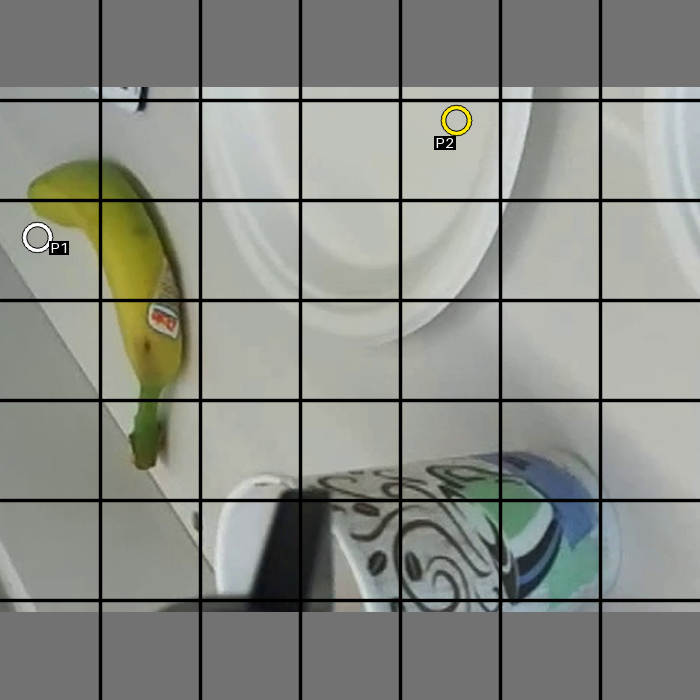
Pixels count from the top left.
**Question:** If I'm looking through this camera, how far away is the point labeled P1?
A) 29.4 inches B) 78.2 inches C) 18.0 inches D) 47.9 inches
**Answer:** A

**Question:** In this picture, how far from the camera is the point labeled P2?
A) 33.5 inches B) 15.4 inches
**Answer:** B

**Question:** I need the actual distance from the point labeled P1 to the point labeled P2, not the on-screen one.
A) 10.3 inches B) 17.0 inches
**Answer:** B

